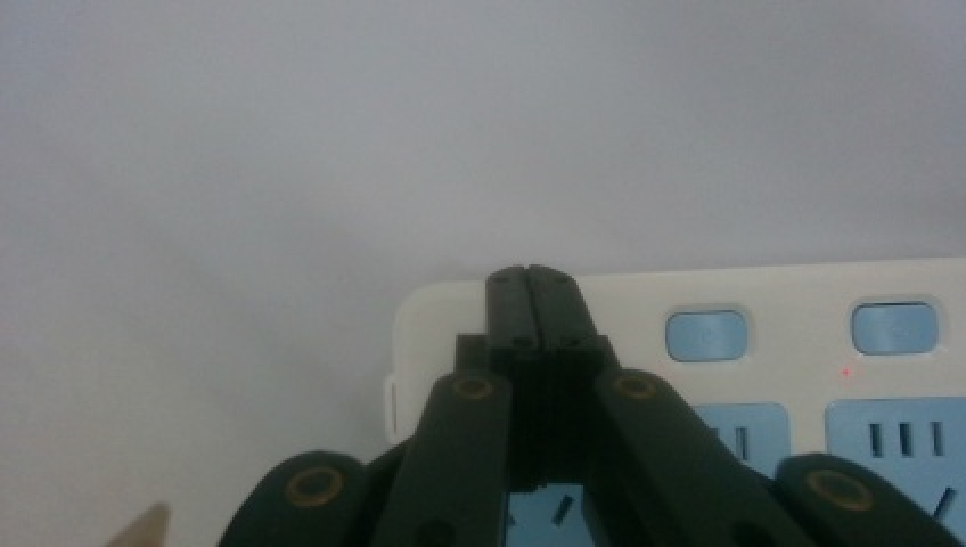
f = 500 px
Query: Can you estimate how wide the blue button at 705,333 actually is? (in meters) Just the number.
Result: 0.011
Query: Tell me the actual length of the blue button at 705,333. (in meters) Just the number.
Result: 0.018
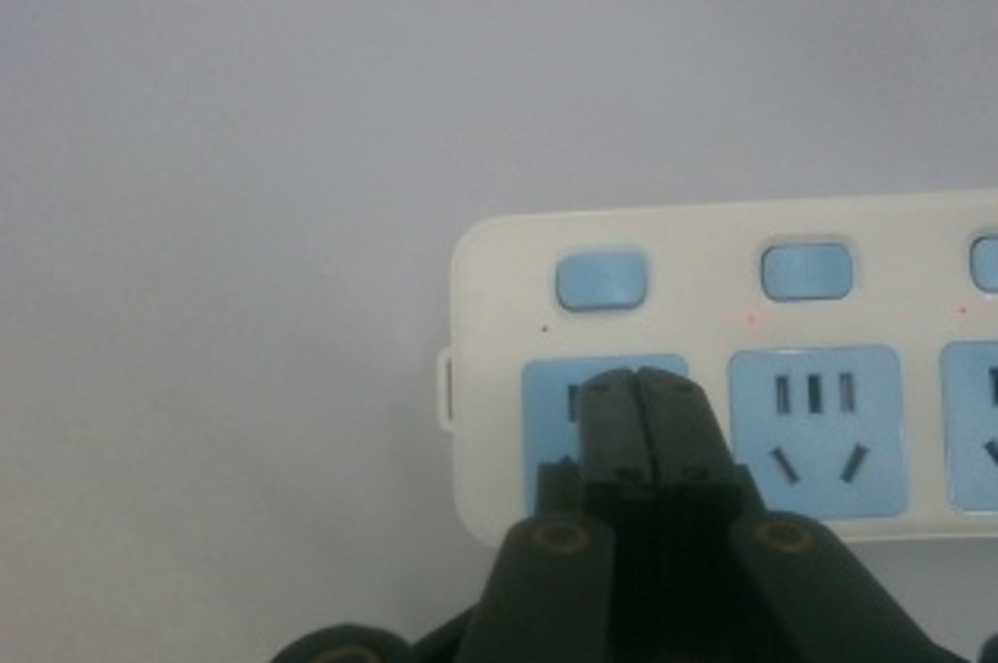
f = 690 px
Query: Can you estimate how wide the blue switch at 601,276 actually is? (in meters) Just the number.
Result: 0.011
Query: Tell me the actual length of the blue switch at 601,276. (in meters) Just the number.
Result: 0.018
